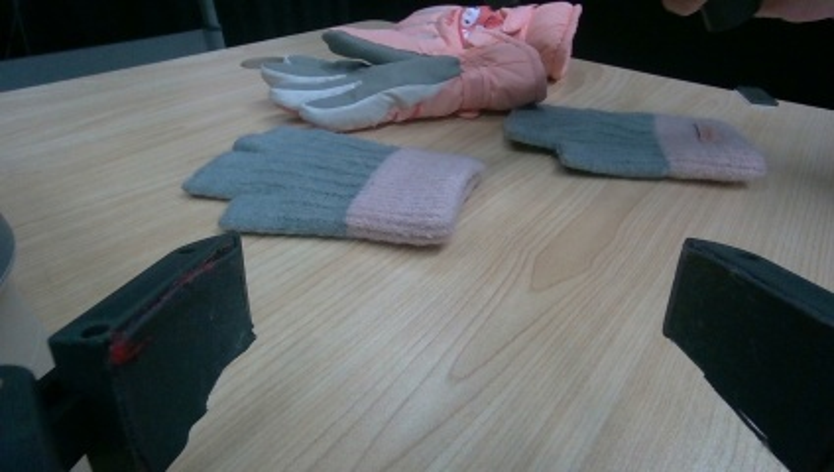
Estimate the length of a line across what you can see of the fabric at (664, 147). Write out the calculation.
True size ≈ 15.8 cm
Endpoints: (505, 134), (762, 155)
Apparent size = √((762 − 505)² + (155 − 134)²) = 258 px
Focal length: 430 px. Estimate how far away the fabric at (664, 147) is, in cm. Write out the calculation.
Distance from the camera = focal length × true size ÷ apparent size = 430 × 15.8 ÷ 258 = 26.3 cm
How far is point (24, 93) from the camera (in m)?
0.378
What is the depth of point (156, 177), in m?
0.259
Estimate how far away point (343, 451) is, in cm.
12.9
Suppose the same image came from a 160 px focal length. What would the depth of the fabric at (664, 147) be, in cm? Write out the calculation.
Distance from the camera = focal length × true size ÷ apparent size = 160 × 15.8 ÷ 258 = 9.8 cm
